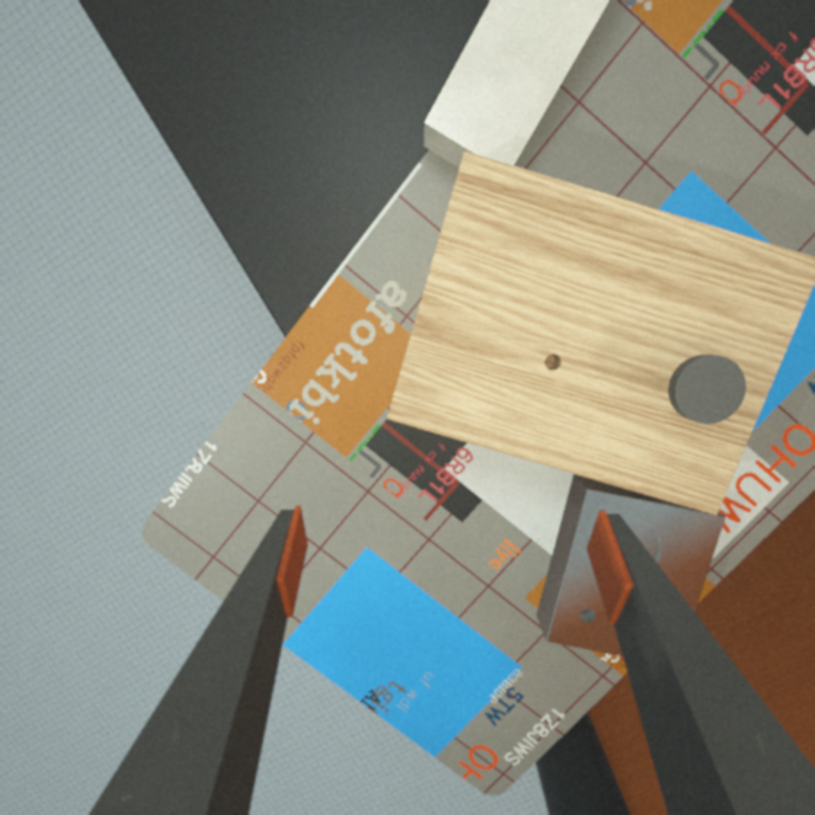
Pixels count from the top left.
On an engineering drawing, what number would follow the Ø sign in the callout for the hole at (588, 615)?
10 millimeters

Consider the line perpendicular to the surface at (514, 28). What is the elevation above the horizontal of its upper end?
90 deg

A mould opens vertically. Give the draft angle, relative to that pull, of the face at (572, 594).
90 deg

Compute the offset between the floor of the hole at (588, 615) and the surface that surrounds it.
10 millimeters

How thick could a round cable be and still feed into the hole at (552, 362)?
9 millimeters

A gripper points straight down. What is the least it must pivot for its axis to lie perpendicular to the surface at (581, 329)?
0 deg

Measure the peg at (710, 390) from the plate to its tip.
8 millimeters

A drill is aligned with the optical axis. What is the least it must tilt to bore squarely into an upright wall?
80 deg

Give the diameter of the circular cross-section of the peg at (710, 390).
37 millimeters

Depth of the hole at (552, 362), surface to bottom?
13 millimeters

